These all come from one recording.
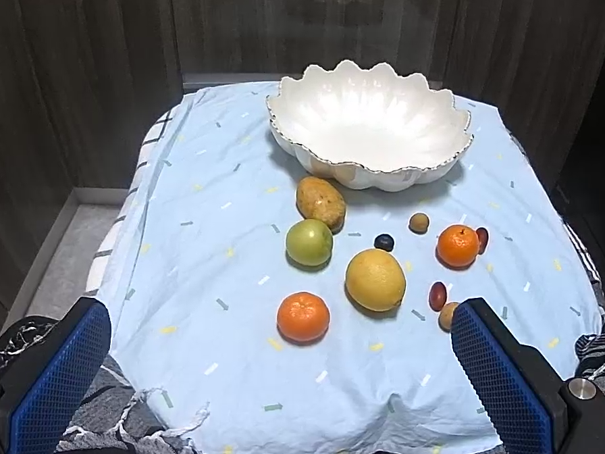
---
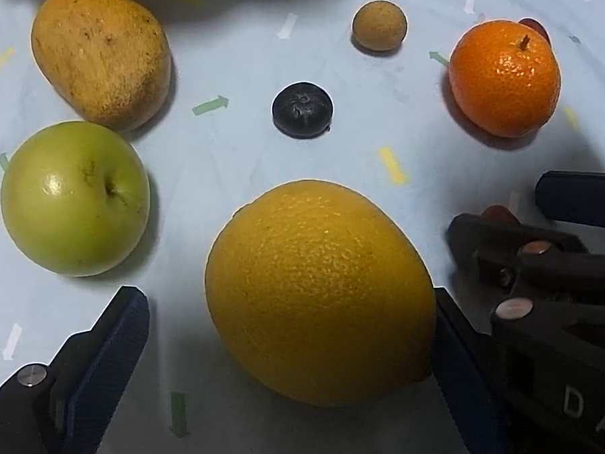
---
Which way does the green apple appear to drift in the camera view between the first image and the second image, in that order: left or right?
Left
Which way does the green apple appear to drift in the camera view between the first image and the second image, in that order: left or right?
Left
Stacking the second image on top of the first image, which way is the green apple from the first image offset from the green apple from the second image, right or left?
Right
